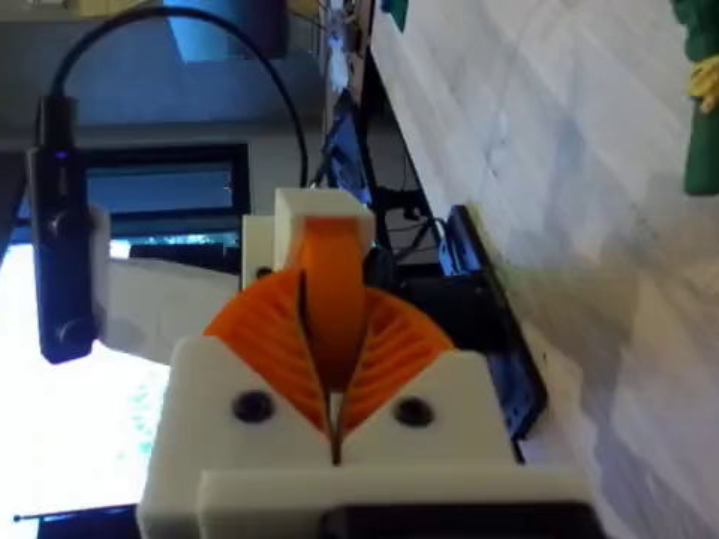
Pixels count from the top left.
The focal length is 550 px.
Question: whats closer to the camera point (96, 399) or point (532, 376)
Answer: point (532, 376)

Question: Which one is deeper in the image, point (57, 33) or point (548, 77)?
Answer: point (57, 33)

Question: What's the depth to point (183, 68)? A rough figure will do.
Answer: about 3.3 meters

Question: depth check: point (492, 45) vs point (20, 458), which is farther
Answer: point (20, 458)

Question: Based on this photo, what's the distance between point (57, 33) and point (20, 458)? A rough figure will do.
Answer: about 2.2 meters

Question: Tell me the distance between point (183, 68) and point (492, 45). A rough figure will do.
Answer: about 3.3 meters

